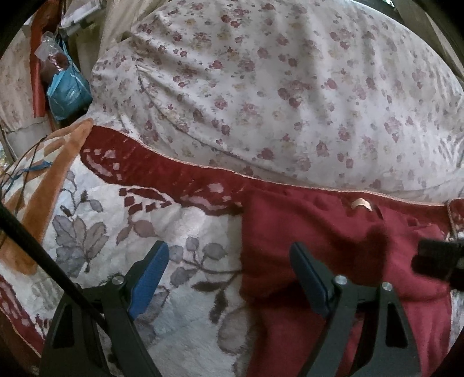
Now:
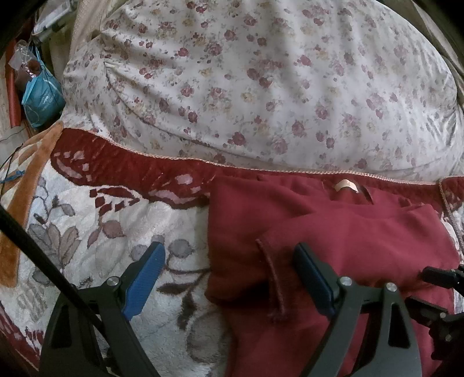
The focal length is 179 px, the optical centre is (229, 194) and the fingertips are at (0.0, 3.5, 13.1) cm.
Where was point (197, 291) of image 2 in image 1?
[229, 289]
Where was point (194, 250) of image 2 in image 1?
[227, 253]
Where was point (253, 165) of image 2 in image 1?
[278, 179]
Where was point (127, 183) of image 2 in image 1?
[158, 186]
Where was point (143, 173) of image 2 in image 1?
[174, 178]
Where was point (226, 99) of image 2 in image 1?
[258, 115]
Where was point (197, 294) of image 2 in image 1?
[229, 292]
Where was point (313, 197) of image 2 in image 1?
[331, 212]
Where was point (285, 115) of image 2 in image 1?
[311, 135]
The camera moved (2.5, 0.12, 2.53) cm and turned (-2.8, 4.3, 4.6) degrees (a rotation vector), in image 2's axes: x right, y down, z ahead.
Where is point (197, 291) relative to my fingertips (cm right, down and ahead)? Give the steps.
Match in image 1: (229, 289)
Lens distortion: too large to triangulate
Depth by eye ≈ 14.7 cm
Right of the camera ≈ -3.0 cm
Down from the camera ≈ 9.0 cm
From the fingertips = (right, down, depth) − fingertips = (-3.0, 9.0, 14.7) − (0.0, 3.5, 13.1) = (-3.0, 5.5, 1.6) cm
Is that point where the fingertips would close? no
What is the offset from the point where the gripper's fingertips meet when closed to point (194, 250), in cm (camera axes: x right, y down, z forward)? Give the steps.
Match in image 1: (227, 253)
Lens distortion: too large to triangulate
Depth by eye ≈ 18.4 cm
Right of the camera ≈ -3.8 cm
Down from the camera ≈ 6.1 cm
From the fingertips = (right, down, depth) − fingertips = (-3.8, 6.1, 18.4) − (0.0, 3.5, 13.1) = (-3.8, 2.6, 5.3) cm
Is that point where the fingertips would close? no
